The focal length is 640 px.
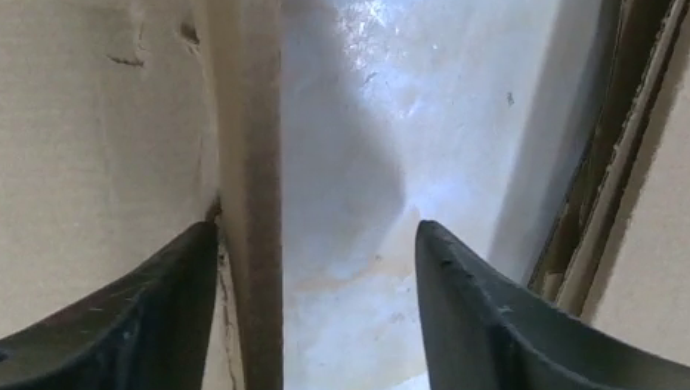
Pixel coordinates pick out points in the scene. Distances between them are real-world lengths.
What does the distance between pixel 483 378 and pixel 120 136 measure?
0.298ft

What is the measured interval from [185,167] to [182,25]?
32 mm

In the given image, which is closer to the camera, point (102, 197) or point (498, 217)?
point (102, 197)

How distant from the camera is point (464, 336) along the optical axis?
0.096 m

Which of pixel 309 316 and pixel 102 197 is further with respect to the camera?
pixel 309 316

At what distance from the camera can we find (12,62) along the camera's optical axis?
4.86 inches

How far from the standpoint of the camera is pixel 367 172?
15.6 centimetres

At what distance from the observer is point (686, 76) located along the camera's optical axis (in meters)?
0.123

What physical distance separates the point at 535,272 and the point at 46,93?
131 mm

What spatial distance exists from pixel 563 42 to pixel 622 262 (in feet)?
0.174

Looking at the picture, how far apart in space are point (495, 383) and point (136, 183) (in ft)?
0.306

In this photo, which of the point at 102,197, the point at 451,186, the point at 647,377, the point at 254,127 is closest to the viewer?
the point at 647,377

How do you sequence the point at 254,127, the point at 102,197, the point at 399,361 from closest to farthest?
the point at 254,127 → the point at 102,197 → the point at 399,361

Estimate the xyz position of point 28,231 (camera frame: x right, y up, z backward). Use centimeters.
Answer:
(-7.0, -0.8, -14.1)

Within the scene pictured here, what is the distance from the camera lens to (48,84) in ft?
0.417

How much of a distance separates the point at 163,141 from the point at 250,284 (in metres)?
0.036

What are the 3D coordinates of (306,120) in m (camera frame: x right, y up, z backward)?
(-0.009, 0.017, -0.146)

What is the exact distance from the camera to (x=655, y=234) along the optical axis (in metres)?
0.138

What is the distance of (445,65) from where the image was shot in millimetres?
148

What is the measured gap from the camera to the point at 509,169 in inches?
6.48

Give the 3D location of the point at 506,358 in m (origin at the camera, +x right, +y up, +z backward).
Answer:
(0.019, -0.019, -0.078)

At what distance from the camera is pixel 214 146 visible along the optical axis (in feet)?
0.455

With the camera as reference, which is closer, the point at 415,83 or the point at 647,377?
the point at 647,377
